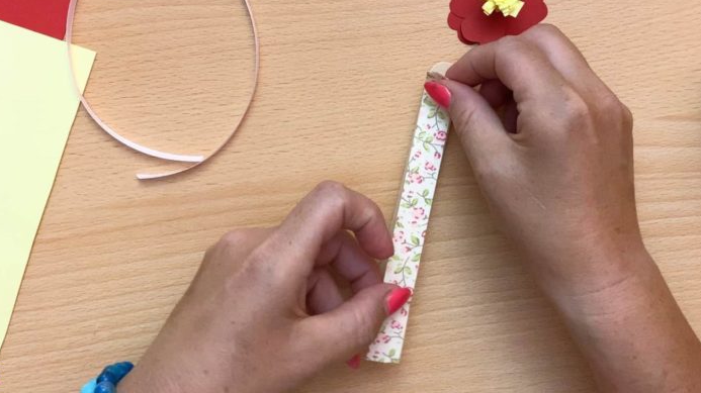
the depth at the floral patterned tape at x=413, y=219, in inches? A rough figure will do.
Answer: Close to 17 inches.
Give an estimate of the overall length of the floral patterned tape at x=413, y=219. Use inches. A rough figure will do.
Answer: 6 inches or so.
